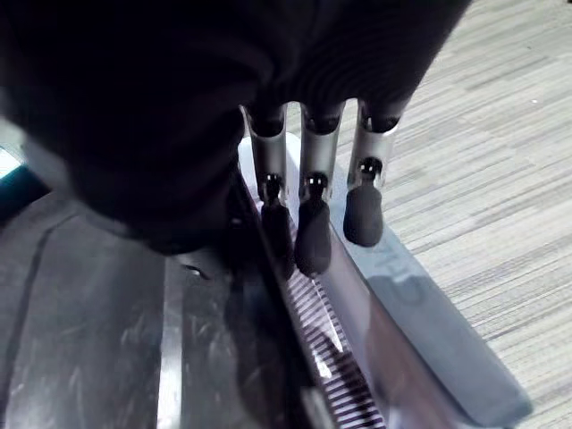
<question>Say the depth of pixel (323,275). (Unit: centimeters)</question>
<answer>12.9</answer>
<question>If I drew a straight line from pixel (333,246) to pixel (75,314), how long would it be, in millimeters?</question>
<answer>149</answer>
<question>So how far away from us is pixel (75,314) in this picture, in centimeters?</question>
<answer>16.1</answer>
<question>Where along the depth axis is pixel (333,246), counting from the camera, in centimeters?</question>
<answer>12.7</answer>
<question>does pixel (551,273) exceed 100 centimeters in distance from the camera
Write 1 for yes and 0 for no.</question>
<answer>0</answer>
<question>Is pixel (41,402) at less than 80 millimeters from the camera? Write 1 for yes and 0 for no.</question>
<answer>0</answer>
